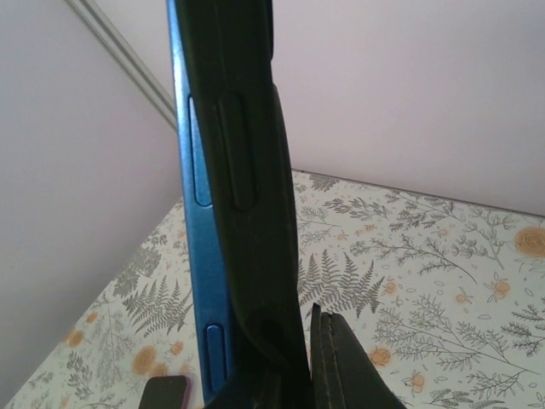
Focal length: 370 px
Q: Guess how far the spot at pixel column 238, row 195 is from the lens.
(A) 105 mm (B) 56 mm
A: B
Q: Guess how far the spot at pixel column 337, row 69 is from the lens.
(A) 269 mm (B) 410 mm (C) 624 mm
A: B
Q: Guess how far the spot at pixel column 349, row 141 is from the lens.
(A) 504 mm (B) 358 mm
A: A
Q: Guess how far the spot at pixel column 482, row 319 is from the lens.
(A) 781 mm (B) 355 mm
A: B
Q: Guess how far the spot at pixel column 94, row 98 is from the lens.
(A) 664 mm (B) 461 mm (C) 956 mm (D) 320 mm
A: A
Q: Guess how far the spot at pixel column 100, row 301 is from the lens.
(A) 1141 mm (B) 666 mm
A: B
